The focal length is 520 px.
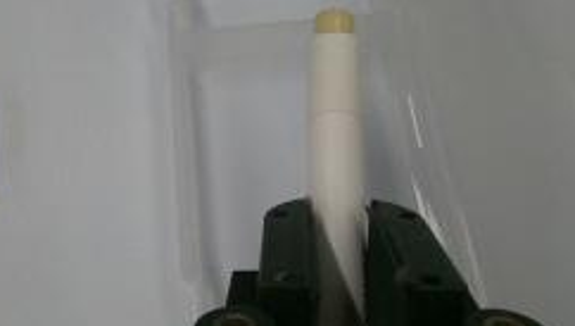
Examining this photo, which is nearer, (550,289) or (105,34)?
(550,289)

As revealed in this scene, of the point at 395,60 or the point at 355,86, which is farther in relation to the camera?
the point at 395,60

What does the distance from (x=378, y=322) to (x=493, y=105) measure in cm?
11.5

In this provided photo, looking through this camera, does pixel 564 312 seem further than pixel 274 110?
No

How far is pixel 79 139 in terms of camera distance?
0.166m

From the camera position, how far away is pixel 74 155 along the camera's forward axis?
6.43 inches

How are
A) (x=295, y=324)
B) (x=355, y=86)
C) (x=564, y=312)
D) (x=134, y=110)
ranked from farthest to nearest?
(x=134, y=110) > (x=564, y=312) > (x=355, y=86) > (x=295, y=324)

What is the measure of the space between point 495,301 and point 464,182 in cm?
3.7

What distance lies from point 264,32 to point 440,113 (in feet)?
0.215

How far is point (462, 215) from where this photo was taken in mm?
156

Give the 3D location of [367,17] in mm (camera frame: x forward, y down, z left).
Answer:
(186, -51, -28)

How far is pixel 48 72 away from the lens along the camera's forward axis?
0.176 m

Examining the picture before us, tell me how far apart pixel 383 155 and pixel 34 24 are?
0.129 m

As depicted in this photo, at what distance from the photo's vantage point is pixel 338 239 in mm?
88

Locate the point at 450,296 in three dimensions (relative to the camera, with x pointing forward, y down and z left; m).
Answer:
(0.069, 0.018, -0.022)

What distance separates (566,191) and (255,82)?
0.105 metres

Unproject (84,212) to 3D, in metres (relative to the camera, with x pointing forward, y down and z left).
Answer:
(0.156, 0.015, 0.062)

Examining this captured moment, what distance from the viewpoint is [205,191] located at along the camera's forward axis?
15.9 centimetres

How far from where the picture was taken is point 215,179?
0.161 meters

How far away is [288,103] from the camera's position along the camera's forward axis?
17.2 centimetres

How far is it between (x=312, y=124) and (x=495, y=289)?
0.291 feet

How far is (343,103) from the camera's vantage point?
0.093 metres

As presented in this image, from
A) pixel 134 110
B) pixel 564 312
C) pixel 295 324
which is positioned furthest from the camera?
pixel 134 110
